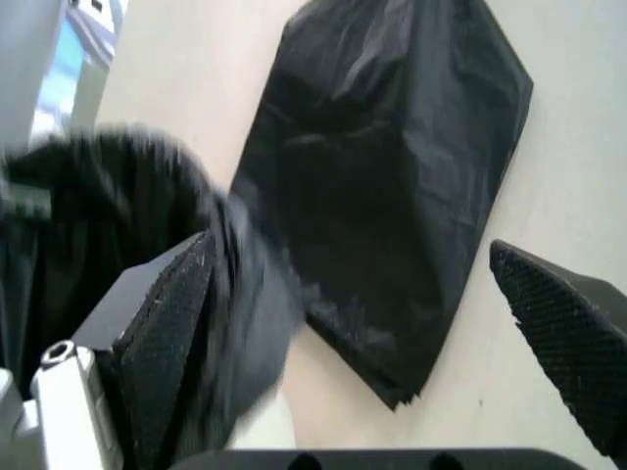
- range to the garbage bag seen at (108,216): 23.7 cm.
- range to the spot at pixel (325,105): 38.8 cm.
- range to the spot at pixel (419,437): 35.7 cm.
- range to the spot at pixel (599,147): 29.7 cm.
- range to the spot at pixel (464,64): 33.5 cm.
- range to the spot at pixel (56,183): 22.2 cm.
